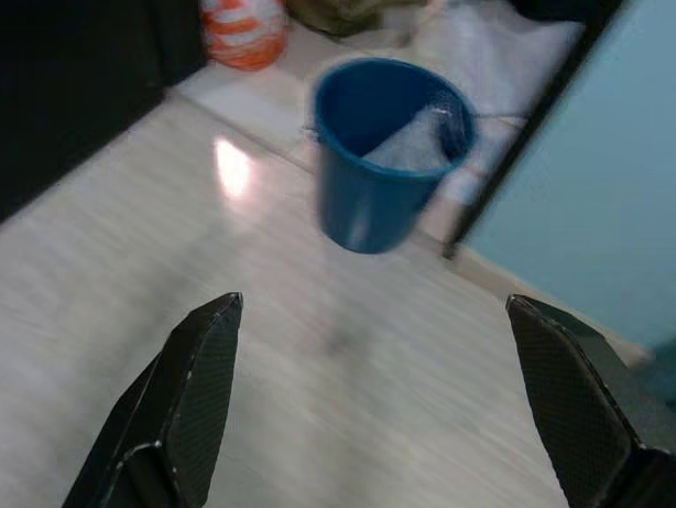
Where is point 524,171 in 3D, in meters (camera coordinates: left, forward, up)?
(-0.302, 0.722, 0.134)

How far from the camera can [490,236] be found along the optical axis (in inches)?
33.54

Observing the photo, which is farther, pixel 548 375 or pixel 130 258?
pixel 130 258

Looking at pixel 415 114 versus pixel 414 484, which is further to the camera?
pixel 415 114

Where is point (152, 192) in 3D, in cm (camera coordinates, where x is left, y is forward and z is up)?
(39.9, 96.1, 13.3)

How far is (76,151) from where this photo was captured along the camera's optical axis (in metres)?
0.938

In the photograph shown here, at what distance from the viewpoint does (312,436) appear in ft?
2.438

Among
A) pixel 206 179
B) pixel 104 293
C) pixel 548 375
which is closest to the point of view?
pixel 548 375

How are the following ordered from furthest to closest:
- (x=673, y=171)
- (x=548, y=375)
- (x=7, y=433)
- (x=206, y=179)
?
(x=206, y=179), (x=7, y=433), (x=673, y=171), (x=548, y=375)

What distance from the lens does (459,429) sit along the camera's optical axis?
0.784 metres

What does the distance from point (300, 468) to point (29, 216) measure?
0.718 metres

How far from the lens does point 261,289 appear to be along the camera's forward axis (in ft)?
2.866

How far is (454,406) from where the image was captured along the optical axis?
0.806m

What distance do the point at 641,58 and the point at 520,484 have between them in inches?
25.79

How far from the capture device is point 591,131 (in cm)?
61.5

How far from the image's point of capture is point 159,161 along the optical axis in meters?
1.009

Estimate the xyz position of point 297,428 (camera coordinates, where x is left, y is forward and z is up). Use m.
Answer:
(0.067, 0.747, -0.289)

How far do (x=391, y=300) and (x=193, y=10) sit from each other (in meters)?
0.818

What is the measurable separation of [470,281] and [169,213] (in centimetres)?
65.1

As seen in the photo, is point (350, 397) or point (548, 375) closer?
point (548, 375)

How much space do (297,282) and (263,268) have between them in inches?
2.95

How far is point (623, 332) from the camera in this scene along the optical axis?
2.790ft

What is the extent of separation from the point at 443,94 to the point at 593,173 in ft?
1.032
